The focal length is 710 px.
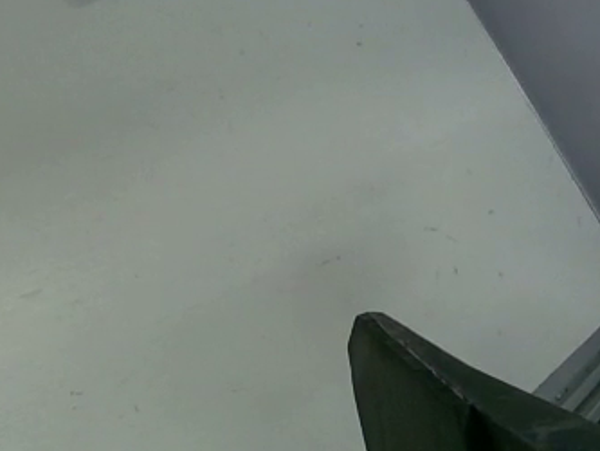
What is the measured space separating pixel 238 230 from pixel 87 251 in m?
0.104

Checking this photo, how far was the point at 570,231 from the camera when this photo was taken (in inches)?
26.97

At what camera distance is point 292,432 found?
406 mm

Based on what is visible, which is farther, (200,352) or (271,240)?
(271,240)

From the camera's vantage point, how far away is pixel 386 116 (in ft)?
1.896

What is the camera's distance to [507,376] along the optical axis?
54.5cm

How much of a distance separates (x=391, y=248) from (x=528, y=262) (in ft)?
0.527

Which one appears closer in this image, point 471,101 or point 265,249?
point 265,249

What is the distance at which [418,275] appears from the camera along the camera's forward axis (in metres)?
0.527

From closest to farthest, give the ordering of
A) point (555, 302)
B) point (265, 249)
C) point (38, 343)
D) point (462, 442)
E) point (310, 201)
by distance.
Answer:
point (462, 442) → point (38, 343) → point (265, 249) → point (310, 201) → point (555, 302)

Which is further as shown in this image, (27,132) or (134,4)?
(134,4)

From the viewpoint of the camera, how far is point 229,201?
1.449 ft

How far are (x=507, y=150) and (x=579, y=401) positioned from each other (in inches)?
8.71

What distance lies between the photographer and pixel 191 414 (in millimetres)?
368

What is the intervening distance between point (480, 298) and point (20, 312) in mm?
356

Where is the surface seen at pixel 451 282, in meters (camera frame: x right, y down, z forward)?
(0.110, 0.042, 0.548)

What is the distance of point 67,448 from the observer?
31.9 centimetres

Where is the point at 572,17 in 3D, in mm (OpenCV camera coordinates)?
(262, -203, 749)

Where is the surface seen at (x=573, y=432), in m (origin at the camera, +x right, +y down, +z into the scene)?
(0.032, 0.025, 0.090)

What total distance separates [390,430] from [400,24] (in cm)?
56.4

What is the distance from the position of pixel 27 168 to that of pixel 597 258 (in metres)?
0.535

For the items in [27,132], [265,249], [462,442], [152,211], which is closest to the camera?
[462,442]

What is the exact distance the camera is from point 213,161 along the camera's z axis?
1.464 ft
